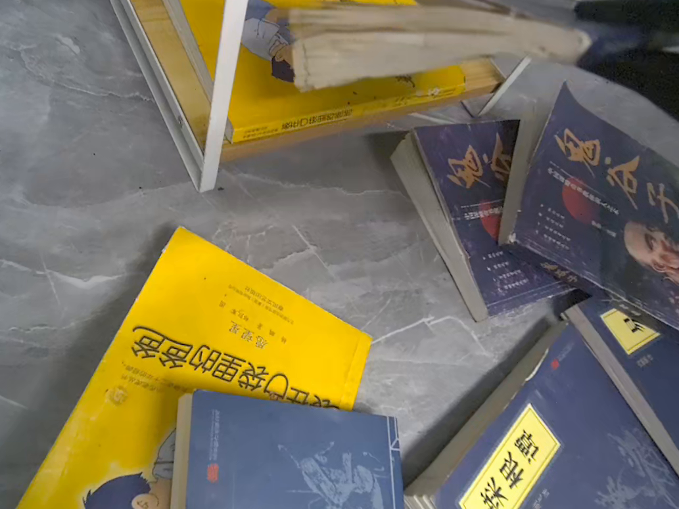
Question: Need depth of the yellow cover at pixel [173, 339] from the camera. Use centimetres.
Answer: Roughly 23.5 centimetres.

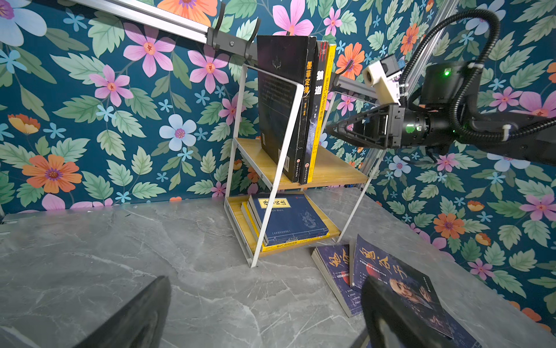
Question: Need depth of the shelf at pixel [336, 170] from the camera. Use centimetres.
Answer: Roughly 47.0 centimetres.

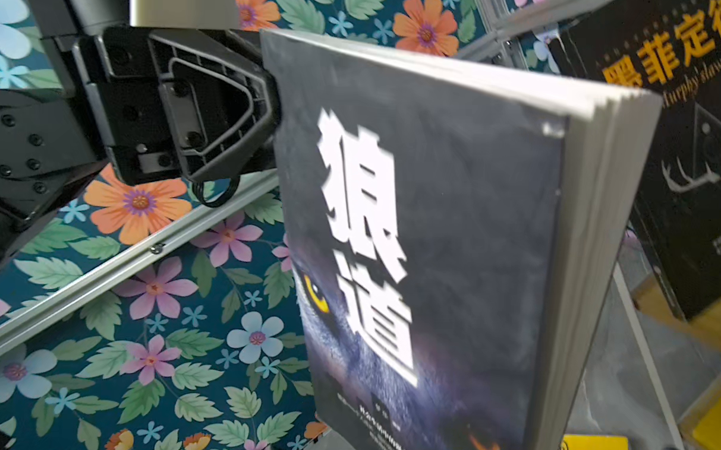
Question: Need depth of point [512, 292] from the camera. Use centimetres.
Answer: Roughly 9.7 centimetres.

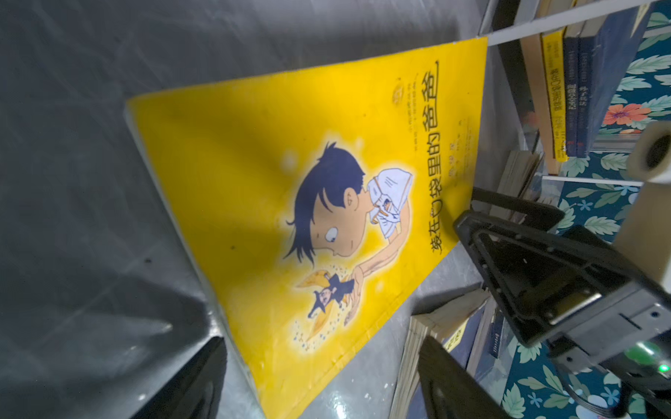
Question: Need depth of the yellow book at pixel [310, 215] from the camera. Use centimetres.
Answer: Roughly 10.0 centimetres.

